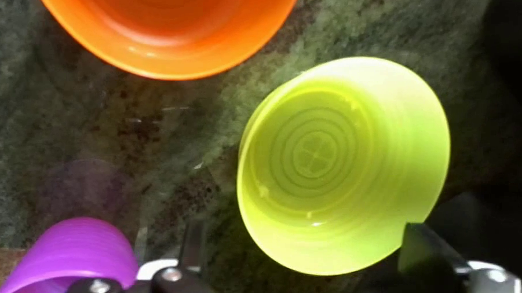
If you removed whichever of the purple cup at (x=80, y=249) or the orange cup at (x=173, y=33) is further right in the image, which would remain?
the purple cup
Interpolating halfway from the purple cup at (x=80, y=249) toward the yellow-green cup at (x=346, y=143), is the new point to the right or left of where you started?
right
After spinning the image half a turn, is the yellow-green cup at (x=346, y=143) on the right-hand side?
no
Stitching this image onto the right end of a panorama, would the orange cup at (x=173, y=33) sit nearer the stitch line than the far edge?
yes
